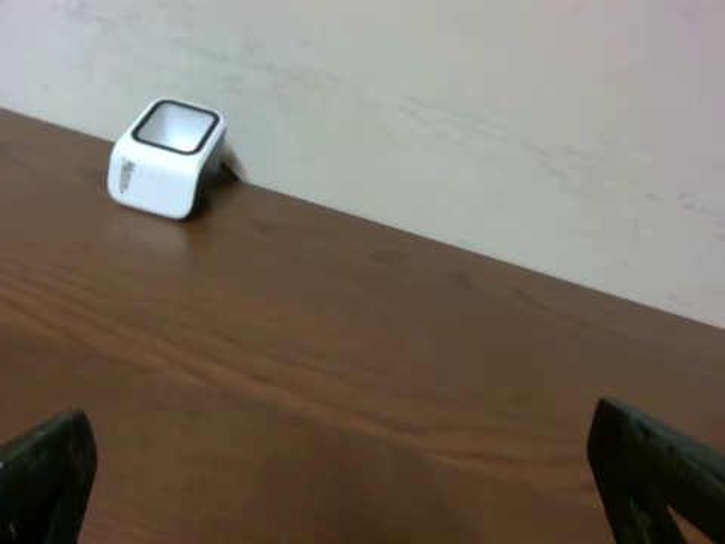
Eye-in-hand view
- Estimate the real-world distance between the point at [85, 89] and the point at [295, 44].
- About 27.6 centimeters, straight-line.
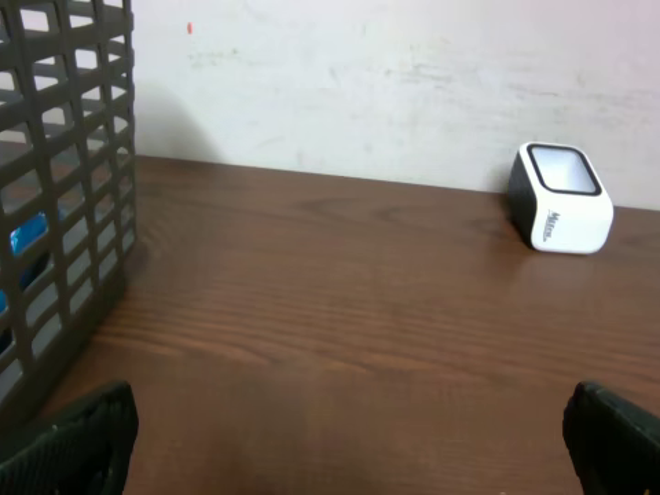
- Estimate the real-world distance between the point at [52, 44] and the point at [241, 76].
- About 37.0 centimeters, straight-line.
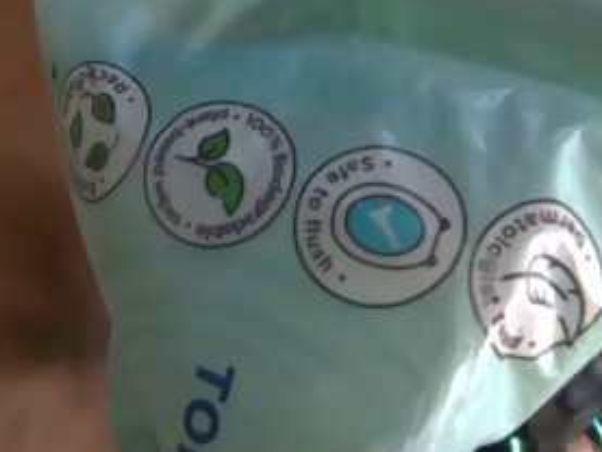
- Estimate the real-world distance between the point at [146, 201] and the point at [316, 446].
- About 3.7 centimeters, straight-line.
